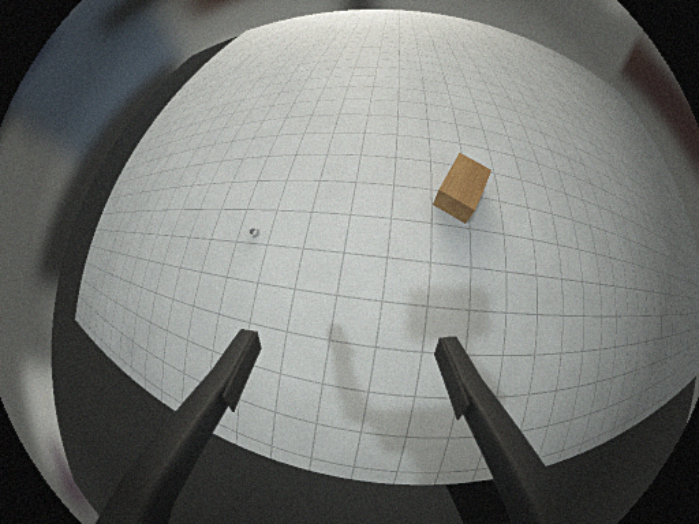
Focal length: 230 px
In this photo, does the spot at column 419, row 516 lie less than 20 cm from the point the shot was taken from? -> no
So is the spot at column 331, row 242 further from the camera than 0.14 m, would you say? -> yes
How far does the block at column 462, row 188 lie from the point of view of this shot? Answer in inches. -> It's 6.9 in away.
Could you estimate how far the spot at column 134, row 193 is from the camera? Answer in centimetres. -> 27.9 cm.
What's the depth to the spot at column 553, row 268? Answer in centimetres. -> 16.9 cm from the camera.
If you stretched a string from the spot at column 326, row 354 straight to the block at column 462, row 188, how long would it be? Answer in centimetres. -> Straight line: 17.7 cm.
